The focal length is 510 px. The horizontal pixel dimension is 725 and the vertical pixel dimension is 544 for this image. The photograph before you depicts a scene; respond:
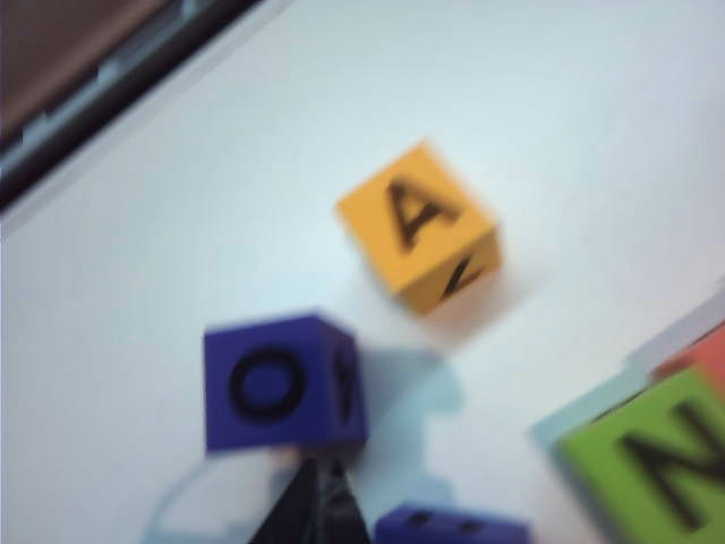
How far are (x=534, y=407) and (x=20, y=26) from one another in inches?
15.43

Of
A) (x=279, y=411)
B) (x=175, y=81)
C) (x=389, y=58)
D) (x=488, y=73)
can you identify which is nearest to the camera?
(x=279, y=411)

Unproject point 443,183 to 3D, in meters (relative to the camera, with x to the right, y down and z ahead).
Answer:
(0.028, -0.035, 0.201)

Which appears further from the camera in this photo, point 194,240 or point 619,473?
point 194,240

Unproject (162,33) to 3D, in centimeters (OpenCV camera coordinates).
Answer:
(-14.2, -16.3, 35.1)

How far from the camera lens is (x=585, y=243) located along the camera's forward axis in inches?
8.93

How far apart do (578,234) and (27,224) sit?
328mm

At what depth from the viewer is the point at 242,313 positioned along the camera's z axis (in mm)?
266

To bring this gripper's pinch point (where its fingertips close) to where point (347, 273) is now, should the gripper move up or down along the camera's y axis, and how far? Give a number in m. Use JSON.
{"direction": "up", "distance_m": 0.038}

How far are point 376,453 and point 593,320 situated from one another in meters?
0.109

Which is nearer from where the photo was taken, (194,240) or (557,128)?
(557,128)

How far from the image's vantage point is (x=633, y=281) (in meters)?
0.216

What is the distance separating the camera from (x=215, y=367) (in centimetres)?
20.4

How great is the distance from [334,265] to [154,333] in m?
0.106

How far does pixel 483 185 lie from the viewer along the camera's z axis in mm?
249

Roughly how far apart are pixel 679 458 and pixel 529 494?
0.225 feet

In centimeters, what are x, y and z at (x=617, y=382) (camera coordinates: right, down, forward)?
(9.8, 4.4, 20.7)

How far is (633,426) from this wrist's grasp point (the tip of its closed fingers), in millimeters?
108

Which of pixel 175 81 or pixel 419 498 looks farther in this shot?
pixel 175 81

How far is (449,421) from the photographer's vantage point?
0.725 ft

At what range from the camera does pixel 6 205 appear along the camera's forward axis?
34.4 centimetres

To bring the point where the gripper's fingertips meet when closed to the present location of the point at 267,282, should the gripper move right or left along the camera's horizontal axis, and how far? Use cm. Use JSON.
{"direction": "left", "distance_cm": 4.5}

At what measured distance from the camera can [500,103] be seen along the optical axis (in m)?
0.260

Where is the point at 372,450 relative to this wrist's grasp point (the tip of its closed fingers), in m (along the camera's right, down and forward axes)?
(0.009, 0.040, 0.132)

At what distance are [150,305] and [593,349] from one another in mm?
226

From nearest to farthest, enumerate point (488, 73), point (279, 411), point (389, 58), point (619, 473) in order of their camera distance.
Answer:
point (619, 473)
point (279, 411)
point (488, 73)
point (389, 58)

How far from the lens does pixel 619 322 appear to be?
21.3 centimetres
